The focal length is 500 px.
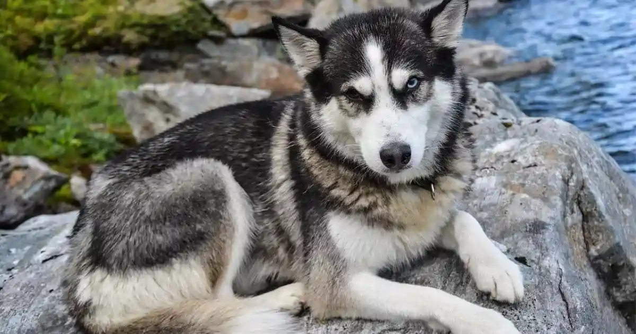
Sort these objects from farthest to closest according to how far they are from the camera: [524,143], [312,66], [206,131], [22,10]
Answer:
1. [22,10]
2. [524,143]
3. [206,131]
4. [312,66]

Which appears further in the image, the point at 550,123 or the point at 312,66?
the point at 550,123

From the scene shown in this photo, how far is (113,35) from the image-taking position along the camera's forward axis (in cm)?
645

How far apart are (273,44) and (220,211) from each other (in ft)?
15.5

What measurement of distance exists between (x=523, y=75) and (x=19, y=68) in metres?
5.22

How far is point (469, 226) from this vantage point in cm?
216

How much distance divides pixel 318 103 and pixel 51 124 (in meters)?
4.15

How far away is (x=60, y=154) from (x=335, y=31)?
3907 mm

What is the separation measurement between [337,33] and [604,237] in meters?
1.73

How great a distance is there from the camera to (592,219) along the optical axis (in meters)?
2.62

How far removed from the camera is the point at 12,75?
18.0 ft

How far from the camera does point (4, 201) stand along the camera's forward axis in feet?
13.7

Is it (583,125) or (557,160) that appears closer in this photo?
(557,160)

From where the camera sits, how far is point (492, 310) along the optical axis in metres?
1.81

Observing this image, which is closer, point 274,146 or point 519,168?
point 274,146

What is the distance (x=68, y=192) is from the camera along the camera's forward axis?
14.7 feet

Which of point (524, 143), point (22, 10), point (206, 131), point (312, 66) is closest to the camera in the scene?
point (312, 66)

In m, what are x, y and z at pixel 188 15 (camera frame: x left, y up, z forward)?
(1.70, 1.99, 6.61)

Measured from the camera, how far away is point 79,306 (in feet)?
7.06

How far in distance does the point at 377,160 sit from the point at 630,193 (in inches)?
83.6

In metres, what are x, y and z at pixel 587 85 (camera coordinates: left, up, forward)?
(-1.88, 0.57, 3.50)

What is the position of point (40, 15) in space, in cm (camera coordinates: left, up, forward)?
(356, 194, 643)

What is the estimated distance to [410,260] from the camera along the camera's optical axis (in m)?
2.17
